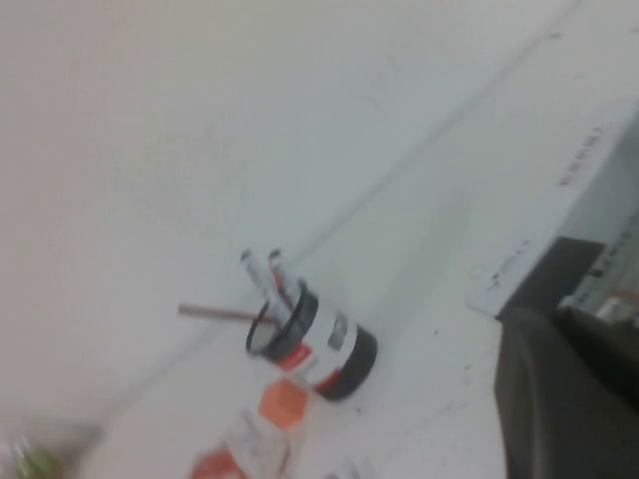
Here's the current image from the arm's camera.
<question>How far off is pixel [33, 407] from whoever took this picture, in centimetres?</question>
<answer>115.2 centimetres.</answer>
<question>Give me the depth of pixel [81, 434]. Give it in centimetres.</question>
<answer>118.4 centimetres.</answer>
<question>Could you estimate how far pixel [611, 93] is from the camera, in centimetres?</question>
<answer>55.9 centimetres.</answer>
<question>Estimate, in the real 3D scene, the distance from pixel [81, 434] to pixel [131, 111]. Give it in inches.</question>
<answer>26.8 inches.</answer>
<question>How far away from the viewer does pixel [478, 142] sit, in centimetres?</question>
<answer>72.4 centimetres.</answer>
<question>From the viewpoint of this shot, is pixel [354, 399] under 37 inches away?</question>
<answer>Yes.</answer>
